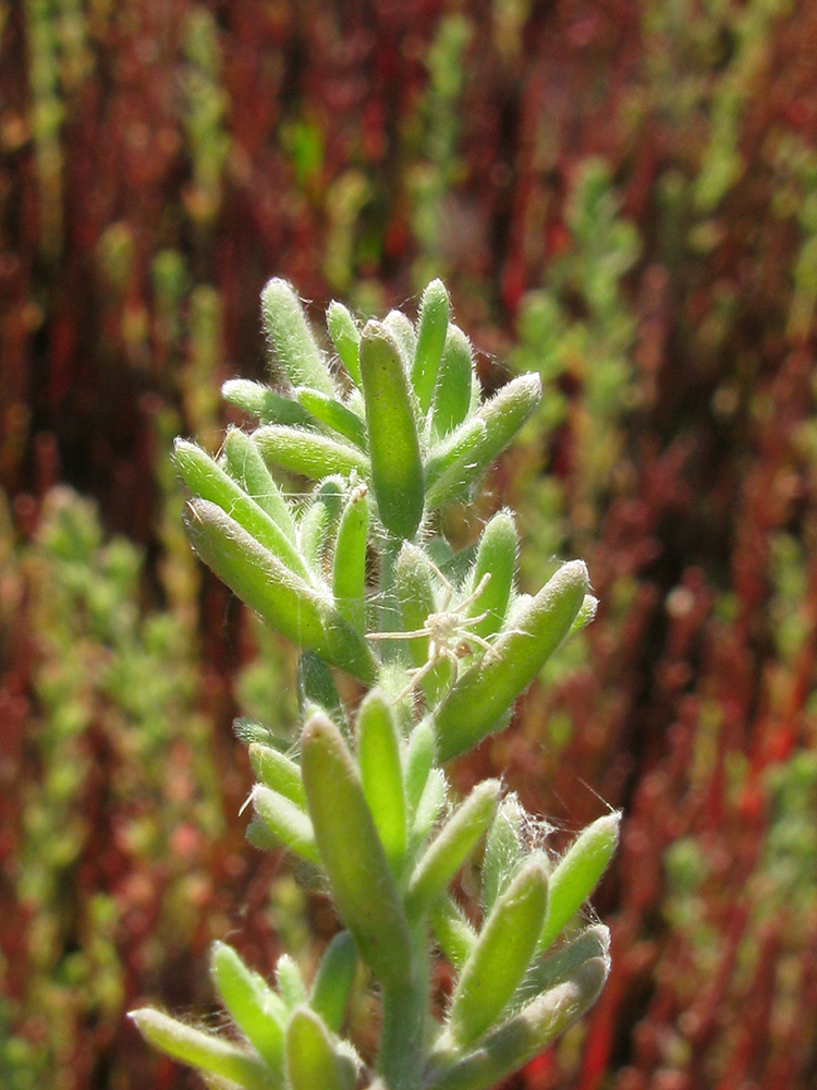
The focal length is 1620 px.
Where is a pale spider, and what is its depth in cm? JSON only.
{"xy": [444, 631], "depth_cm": 8.1}
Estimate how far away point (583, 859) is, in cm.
8.1
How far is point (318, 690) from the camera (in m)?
0.083
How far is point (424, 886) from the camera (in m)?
0.079
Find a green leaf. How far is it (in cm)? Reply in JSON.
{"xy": [353, 854], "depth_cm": 7.5}
